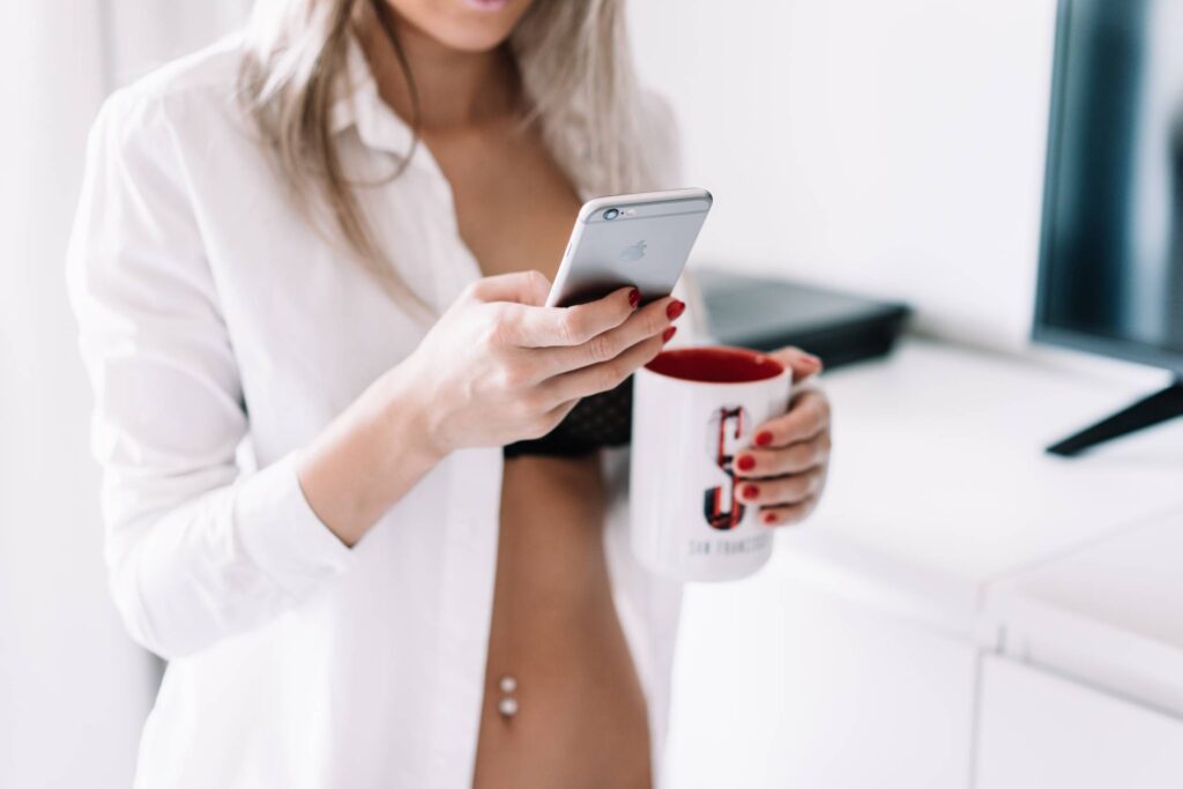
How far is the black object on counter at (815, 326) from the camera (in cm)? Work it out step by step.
Endpoints: (694, 285), (907, 328)
Real size ≈ 23.1 cm
Size in the image = √((907 − 694)² + (328 − 285)²) = 217 px
Focal length ≈ 1280 px
Depth = focal length × real size ÷ size in the image = 1280 × 23.1 ÷ 217 = 136.3 cm
